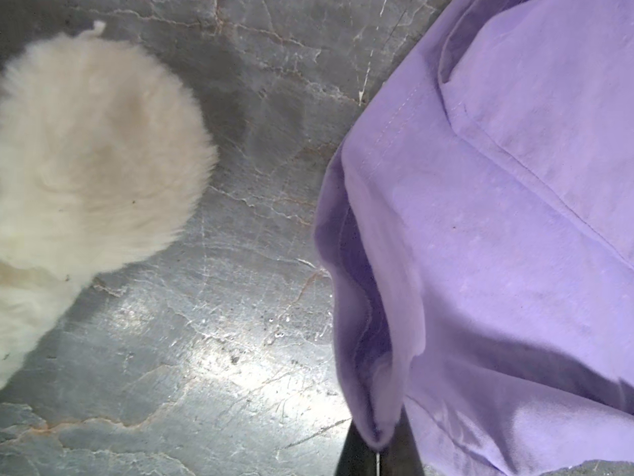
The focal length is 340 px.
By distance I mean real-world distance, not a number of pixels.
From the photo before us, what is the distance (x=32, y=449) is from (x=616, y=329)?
31.7 cm

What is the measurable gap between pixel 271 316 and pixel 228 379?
0.116 ft

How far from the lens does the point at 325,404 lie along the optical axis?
0.614 feet

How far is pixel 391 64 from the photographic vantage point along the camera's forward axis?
0.534 feet

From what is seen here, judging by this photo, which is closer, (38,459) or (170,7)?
(170,7)

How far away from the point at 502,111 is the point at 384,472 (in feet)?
0.541

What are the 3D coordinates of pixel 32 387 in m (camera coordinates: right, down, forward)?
(-0.120, 0.060, 0.176)

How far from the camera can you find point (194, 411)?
0.599ft

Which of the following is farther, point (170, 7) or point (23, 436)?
point (23, 436)

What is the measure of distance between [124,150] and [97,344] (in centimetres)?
9.8

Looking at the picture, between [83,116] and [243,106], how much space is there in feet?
0.222

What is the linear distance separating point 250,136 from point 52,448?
6.25 inches

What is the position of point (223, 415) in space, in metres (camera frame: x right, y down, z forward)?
(-0.044, 0.083, 0.184)

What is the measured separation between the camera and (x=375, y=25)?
0.525ft

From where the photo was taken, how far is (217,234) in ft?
0.559

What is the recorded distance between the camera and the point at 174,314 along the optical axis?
0.573 feet

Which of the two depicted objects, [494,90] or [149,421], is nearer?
[494,90]

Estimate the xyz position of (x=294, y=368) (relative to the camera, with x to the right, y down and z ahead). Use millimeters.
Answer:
(-10, 63, 183)

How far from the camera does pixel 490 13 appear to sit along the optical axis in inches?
6.09

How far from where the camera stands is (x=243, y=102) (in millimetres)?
162

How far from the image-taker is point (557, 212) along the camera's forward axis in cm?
17.2
